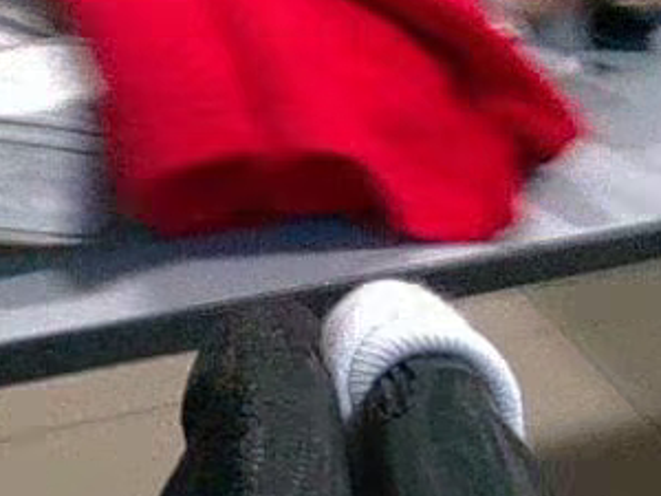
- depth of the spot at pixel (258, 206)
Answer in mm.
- 281 mm
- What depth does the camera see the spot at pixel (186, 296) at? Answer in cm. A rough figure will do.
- 27 cm
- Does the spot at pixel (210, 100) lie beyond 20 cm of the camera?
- yes
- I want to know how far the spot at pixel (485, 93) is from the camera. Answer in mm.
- 334 mm
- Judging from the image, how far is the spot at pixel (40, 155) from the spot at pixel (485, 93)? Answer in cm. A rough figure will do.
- 16 cm
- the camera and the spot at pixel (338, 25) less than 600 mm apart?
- yes
